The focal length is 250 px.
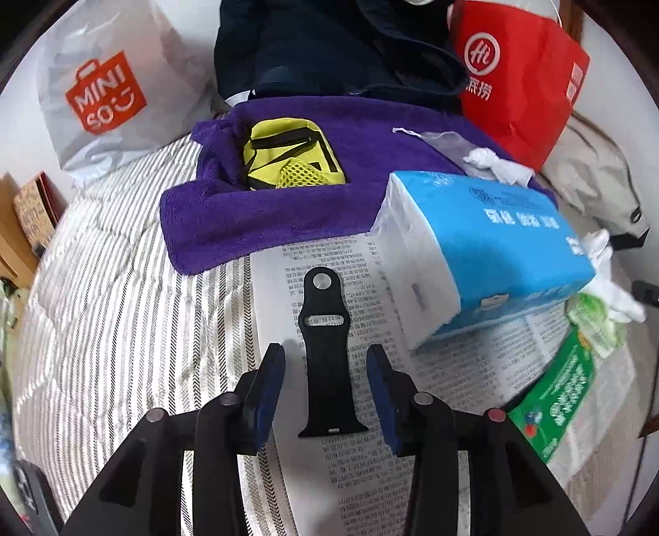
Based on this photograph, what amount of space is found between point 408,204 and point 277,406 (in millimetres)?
117

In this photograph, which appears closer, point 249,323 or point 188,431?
point 188,431

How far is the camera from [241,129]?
20.5 centimetres

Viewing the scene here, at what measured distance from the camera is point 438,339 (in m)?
0.121

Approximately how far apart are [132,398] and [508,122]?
47.8 centimetres

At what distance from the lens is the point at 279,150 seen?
0.624ft

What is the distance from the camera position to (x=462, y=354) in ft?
0.425

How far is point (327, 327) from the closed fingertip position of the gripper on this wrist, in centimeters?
1.3

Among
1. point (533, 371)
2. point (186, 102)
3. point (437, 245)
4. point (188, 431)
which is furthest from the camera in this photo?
point (186, 102)

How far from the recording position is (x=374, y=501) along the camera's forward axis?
0.279 feet

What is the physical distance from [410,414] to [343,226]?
0.124 meters

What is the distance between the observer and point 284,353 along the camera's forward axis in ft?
0.393

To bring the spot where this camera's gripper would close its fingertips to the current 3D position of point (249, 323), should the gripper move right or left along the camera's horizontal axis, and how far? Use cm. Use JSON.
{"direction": "left", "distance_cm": 4.2}

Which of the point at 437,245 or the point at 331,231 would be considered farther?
the point at 331,231

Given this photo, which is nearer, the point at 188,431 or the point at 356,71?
the point at 188,431

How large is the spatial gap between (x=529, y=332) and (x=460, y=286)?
11.6 centimetres

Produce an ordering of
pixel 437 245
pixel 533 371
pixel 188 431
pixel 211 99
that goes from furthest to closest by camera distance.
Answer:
pixel 211 99
pixel 533 371
pixel 437 245
pixel 188 431

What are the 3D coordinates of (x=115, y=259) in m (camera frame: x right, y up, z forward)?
(-0.172, 0.022, 0.153)

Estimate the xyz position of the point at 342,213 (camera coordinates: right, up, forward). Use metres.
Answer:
(0.010, 0.046, 0.155)

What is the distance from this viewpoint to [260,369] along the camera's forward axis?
0.096 meters

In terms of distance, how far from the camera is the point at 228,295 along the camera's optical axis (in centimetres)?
14.3

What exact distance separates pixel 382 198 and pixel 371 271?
4.8 cm

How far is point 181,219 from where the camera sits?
5.09 inches

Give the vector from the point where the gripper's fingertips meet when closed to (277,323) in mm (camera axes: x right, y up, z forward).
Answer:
(-26, 15, 4)

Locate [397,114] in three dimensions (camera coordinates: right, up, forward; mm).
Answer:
(95, 226, 267)

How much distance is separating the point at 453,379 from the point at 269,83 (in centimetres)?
33.2

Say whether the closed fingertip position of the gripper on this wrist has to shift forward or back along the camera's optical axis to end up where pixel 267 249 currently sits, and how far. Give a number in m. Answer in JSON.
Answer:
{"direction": "forward", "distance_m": 0.031}
